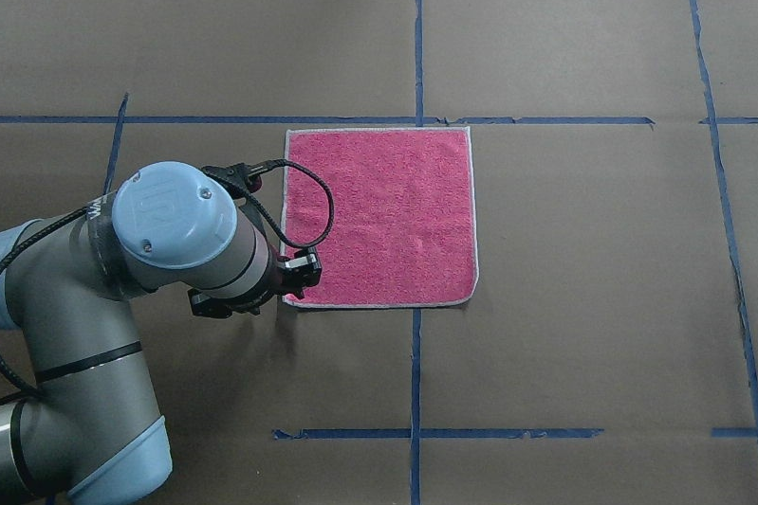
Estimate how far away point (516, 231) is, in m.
0.84
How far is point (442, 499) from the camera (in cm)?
73.1
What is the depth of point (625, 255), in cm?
82.9
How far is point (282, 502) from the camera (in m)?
0.73
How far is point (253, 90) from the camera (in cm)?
91.1
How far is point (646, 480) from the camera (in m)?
0.74
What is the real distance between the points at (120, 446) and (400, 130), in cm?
52.3
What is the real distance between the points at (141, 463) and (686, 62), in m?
0.82
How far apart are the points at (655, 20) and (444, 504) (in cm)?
70.7
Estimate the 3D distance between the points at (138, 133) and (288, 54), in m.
0.23
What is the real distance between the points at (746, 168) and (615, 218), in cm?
19.0
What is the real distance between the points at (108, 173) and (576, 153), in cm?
61.4
